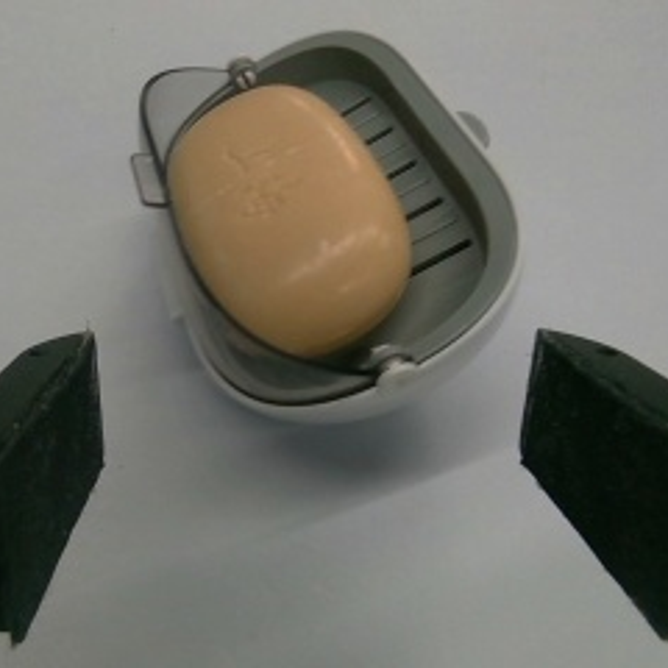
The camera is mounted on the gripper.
<question>What depth would a depth sensor at the camera report for the soap at (290,224)? Tell me briefly.</question>
<answer>14.6 cm or so.</answer>
<question>What would you say the width of the soap at (290,224) is? Tell me briefly.</question>
<answer>Approximately 5.3 cm.</answer>
